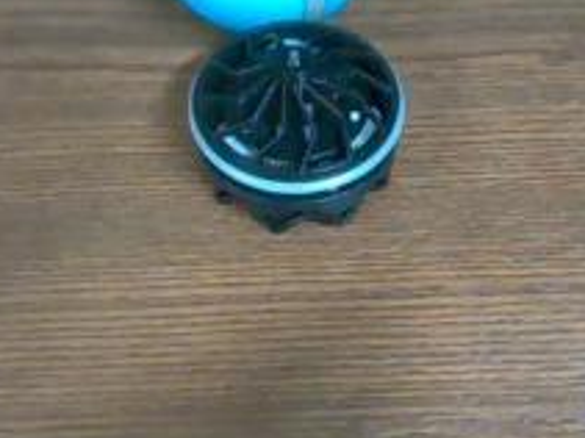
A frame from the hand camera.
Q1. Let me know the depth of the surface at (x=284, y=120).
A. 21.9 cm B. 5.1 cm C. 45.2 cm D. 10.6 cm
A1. A.

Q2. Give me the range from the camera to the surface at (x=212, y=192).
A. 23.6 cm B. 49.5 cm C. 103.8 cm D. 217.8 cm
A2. A.

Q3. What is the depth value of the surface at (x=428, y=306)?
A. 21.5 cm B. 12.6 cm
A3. A.

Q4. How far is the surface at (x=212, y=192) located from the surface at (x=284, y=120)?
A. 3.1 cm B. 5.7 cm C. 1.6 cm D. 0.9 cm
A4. A.

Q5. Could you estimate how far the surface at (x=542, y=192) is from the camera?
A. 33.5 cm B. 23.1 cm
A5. B.

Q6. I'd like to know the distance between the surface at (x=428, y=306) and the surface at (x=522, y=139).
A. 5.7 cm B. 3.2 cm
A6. A.

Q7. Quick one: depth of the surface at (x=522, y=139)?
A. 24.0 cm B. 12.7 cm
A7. A.

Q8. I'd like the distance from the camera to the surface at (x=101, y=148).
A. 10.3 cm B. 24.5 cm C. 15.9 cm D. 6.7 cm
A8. B.

